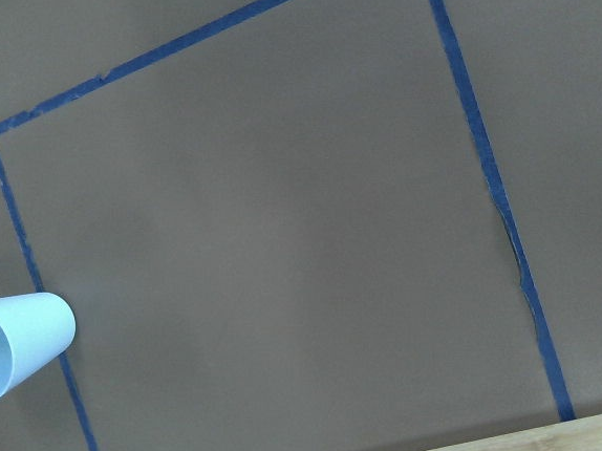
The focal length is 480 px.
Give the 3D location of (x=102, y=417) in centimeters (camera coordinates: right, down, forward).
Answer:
(-18.0, 17.4, 43.6)

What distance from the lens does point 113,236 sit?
41.4cm

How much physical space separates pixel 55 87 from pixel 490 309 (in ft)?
1.294

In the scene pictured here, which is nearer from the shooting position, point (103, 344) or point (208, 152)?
point (208, 152)

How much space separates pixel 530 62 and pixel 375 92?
0.340ft

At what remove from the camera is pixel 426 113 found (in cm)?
34.5

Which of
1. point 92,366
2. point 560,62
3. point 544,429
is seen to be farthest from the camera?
point 92,366

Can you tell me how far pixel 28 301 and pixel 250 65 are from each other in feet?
0.878

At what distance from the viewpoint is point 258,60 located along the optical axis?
36.9 cm

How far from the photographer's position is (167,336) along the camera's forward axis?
41.2cm

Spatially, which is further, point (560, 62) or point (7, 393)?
point (7, 393)

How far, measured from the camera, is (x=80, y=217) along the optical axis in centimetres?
42.0

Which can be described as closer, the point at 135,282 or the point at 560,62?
the point at 560,62

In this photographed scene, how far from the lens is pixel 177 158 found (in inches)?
15.48

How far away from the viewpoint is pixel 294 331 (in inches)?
15.18

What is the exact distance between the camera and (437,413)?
366 mm

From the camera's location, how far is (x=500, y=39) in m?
0.330

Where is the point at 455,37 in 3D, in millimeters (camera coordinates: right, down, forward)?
(107, -130, 336)

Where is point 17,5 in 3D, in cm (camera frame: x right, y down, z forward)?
(-24.4, -18.9, 41.2)

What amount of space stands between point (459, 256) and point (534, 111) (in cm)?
11.1

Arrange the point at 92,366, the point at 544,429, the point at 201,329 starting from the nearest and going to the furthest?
the point at 544,429 < the point at 201,329 < the point at 92,366

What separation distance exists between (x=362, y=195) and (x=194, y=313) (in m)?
0.170

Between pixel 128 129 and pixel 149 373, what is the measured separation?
0.688 ft
